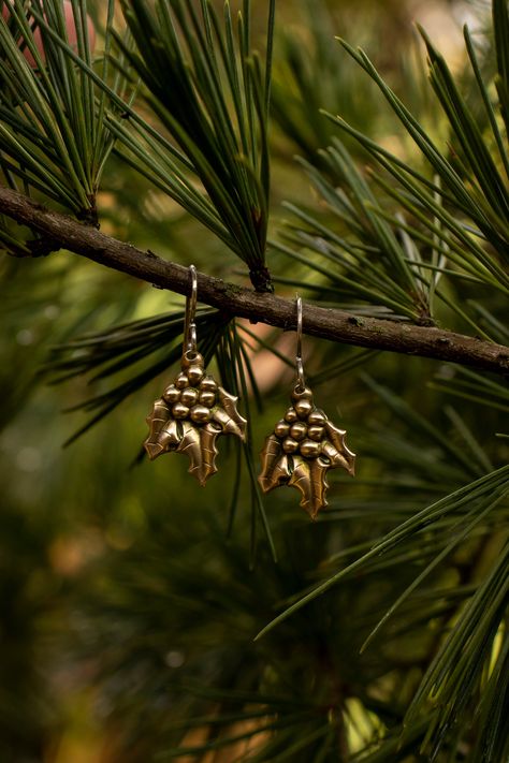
[request] Not the length, the width: how wide is the gold berry cluster seen at <192, 393>? Roughly is fine.
[reply] About 8 millimeters
[request] Does the brass jewelry seen at <193, 407> measure less than 24 millimeters from side to side? Return a boolean.
[reply] True
[request] Measure the width of the gold earring seen at <303, 443> from the image. Roughly is fine.
[reply] About 13 millimeters
[request] How far does the gold earring seen at <303, 443> extend at its longest? Roughly is fine.
[reply] About 36 millimeters
[request] The brass jewelry seen at <193, 407> — how long is it? Roughly is fine.
[reply] About 36 millimeters
